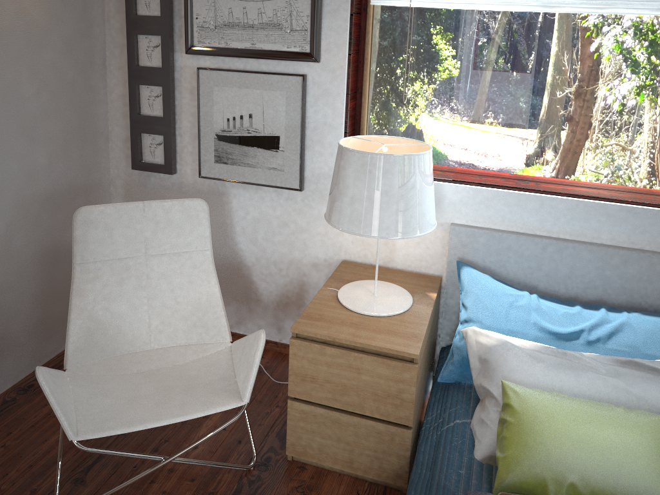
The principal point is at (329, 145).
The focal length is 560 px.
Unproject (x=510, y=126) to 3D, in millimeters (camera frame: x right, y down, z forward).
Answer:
(733, -79, 2279)

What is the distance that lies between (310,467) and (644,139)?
171 cm

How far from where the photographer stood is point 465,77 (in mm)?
2299

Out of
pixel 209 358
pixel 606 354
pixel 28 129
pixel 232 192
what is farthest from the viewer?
pixel 232 192

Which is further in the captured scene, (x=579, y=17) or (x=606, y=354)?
(x=579, y=17)

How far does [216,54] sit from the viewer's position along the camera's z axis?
2.43 m

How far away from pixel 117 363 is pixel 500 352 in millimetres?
1333

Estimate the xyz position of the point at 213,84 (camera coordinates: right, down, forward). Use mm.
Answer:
(-508, -265, 2454)

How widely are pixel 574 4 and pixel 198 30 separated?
1520 mm

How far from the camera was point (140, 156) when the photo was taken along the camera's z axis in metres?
2.65

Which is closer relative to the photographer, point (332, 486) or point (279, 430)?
point (332, 486)

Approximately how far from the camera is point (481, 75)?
2.28 metres

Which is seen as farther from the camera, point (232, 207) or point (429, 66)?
point (232, 207)

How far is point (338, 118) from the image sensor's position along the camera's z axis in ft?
7.71

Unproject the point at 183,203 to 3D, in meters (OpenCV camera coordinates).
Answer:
(-0.58, 0.23, 2.24)

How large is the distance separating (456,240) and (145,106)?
1.51 m

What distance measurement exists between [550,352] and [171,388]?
124cm

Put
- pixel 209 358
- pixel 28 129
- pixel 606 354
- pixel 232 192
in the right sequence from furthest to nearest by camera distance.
pixel 232 192, pixel 28 129, pixel 209 358, pixel 606 354

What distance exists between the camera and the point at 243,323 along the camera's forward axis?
268 centimetres

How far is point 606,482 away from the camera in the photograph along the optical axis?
1.40m

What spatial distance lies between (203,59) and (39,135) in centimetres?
74

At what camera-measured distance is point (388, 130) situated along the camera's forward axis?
244cm

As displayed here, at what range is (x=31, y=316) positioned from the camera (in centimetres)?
237
